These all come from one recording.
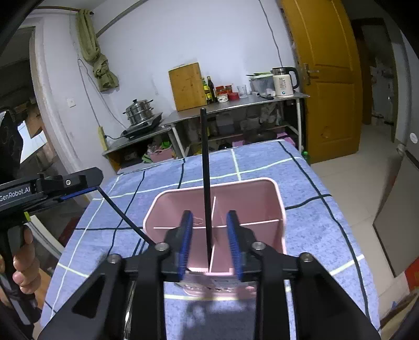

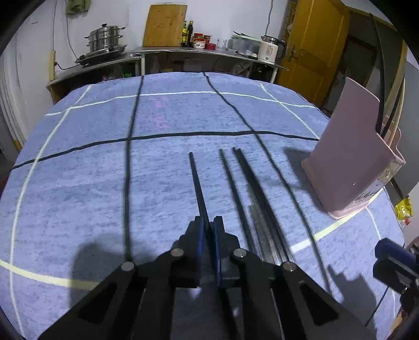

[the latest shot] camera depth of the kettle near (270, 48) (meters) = 0.825
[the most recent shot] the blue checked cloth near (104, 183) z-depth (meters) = 0.134
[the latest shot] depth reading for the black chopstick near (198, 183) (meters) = 0.151
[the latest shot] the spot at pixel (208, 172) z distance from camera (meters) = 0.162
